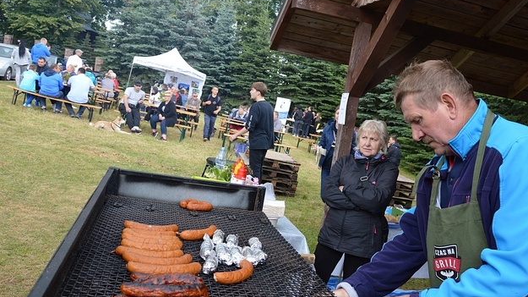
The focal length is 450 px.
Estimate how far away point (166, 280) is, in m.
2.04
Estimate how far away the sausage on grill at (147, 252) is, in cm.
249.0
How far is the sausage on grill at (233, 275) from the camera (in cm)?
240.0
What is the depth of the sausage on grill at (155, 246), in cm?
254.3
